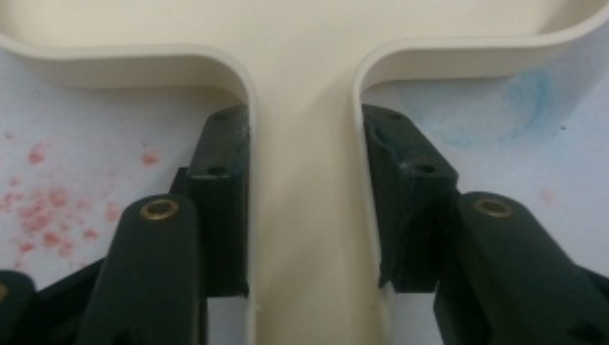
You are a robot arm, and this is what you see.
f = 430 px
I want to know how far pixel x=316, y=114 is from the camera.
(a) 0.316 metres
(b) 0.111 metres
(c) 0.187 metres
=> b
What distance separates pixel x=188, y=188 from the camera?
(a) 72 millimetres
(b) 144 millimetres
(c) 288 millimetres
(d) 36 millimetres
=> a
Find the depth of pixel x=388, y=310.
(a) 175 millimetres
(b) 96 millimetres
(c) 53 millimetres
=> b
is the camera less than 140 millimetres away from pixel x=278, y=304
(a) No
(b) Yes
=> b
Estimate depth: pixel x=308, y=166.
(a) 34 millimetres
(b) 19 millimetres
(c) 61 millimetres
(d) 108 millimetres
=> d
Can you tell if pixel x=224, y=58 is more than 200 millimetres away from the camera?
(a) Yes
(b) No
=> b
